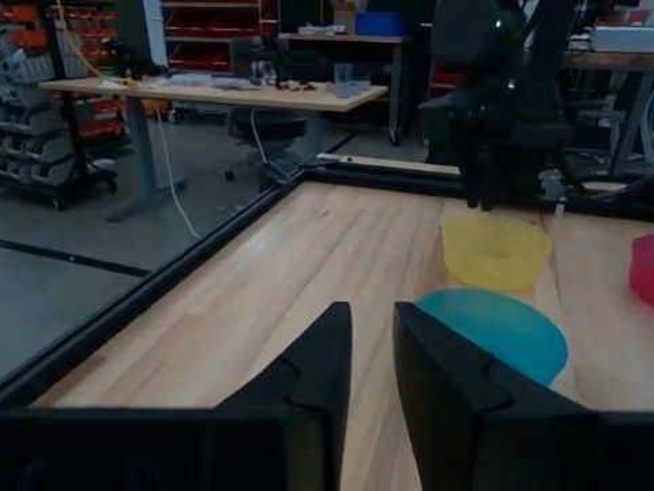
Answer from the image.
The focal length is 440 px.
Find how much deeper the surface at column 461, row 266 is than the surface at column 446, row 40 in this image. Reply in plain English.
Approximately 0.08 metres.
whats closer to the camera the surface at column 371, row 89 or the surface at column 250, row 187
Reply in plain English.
Going with the surface at column 371, row 89.
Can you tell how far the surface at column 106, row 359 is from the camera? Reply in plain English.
0.37 metres, roughly.
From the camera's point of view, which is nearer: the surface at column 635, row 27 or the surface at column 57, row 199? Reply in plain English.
the surface at column 635, row 27
